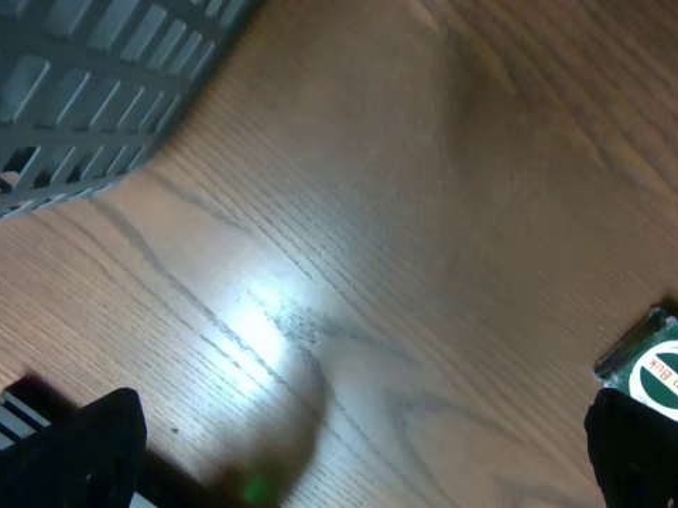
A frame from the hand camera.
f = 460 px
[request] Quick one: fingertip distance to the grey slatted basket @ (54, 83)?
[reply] 163 millimetres.
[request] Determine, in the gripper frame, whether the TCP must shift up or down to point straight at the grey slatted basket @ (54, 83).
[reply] Up.
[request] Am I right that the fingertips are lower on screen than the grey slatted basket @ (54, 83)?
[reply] Yes.
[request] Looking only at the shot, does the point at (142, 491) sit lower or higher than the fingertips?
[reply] Lower.
